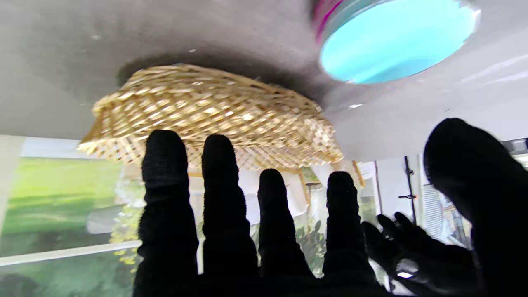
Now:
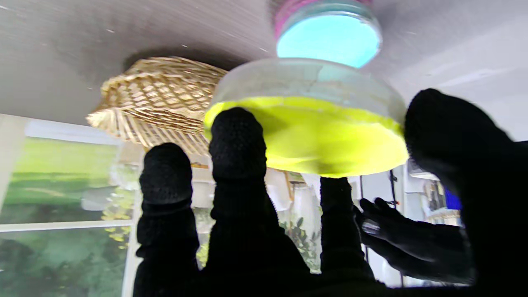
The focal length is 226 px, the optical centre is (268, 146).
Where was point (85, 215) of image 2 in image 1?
[92, 240]
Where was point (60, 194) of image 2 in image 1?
[63, 219]
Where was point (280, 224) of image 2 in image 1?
[298, 229]
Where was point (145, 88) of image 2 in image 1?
[146, 109]
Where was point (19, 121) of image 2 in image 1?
[12, 141]
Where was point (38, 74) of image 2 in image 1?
[19, 94]
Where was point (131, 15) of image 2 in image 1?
[120, 14]
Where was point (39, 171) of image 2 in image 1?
[38, 195]
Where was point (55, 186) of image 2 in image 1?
[57, 209]
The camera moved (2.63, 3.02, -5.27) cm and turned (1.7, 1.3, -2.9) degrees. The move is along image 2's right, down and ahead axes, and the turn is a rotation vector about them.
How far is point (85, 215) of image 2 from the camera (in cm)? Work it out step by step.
Match in image 1: (92, 240)
Lens distortion: small
With the camera's turn undone = (92, 240) rotated by (-1.7, -1.3, 2.9) degrees = (76, 240)
Parallax in y = 240 − 215 = 25 px
Pixels from centre = 240 − 146 = 94 px
Depth = (focal length × move down − pixels from centre × move ahead) / parallax = (226 × 3.02 − 94 × (-5.27)) / 25 = (682.52 − (-495.38)) / 25 = 1177.9 / 25 = 47.1 cm
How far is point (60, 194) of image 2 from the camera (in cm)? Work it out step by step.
Match in image 1: (63, 219)
Lens distortion: small
With the camera's turn undone = (63, 219) rotated by (-1.7, -1.3, 2.9) degrees = (48, 217)
Parallax in y = 217 − 194 = 23 px
Pixels from centre = 217 − 146 = 71 px
Depth = (focal length × move down − pixels from centre × move ahead) / parallax = (226 × 3.02 − 71 × (-5.27)) / 23 = (682.52 − (-374.17)) / 23 = 1056.69 / 23 = 45.9 cm
